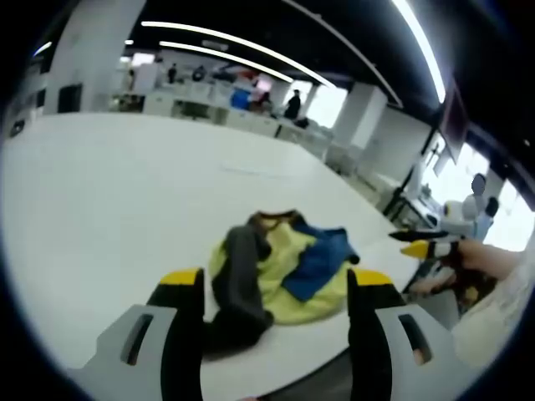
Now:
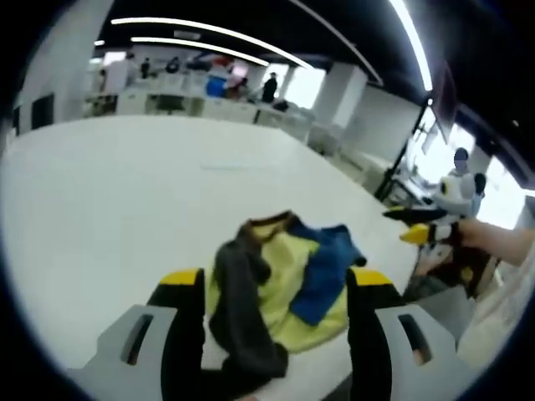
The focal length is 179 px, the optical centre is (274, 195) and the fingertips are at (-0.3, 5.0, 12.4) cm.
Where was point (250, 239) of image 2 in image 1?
[258, 226]
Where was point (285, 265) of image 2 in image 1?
[283, 246]
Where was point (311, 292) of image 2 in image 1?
[304, 274]
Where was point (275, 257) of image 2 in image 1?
[276, 241]
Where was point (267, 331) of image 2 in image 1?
[260, 296]
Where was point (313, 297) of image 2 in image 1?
[304, 278]
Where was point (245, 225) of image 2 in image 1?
[255, 215]
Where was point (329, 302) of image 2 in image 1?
[319, 284]
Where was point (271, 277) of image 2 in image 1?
[271, 255]
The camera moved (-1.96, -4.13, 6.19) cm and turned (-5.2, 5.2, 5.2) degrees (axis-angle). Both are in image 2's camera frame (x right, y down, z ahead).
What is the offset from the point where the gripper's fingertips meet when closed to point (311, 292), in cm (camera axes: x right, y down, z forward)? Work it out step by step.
Match in image 1: (304, 274)
Lens distortion: too large to triangulate
Estimated depth: about 24.2 cm
Right of the camera: about 5.7 cm
Down from the camera: about 15.0 cm
From the fingertips = (right, down, depth) - fingertips = (5.7, 15.0, 24.2) - (-0.3, 5.0, 12.4) = (6.0, 10.0, 11.8) cm
Between the fingers? no
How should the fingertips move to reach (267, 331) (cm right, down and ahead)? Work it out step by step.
Match in image 1: (260, 296)
Lens distortion: too large to triangulate
Estimated depth: about 14.7 cm
Right of the camera: about -0.8 cm
Down from the camera: about 14.2 cm
From the fingertips = (right, down, depth) - fingertips = (-0.8, 14.2, 14.7) - (-0.3, 5.0, 12.4) = (-0.5, 9.2, 2.3) cm
Between the fingers? no
